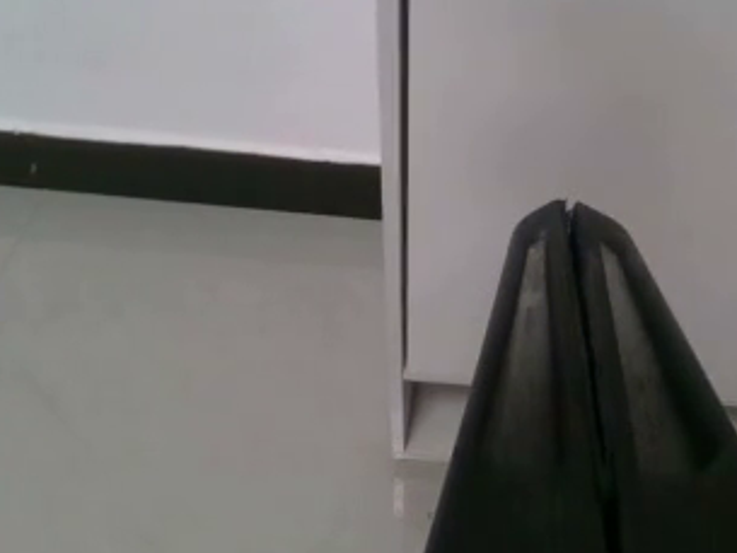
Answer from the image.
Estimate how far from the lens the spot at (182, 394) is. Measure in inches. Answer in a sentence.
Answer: Looking through the camera, the spot at (182, 394) is about 29.5 in away.
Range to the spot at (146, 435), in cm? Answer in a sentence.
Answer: Seen from the camera, the spot at (146, 435) lies at a depth of 73.0 cm.
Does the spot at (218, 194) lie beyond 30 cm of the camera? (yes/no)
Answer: yes
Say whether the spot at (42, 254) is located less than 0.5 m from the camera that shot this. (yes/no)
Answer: no
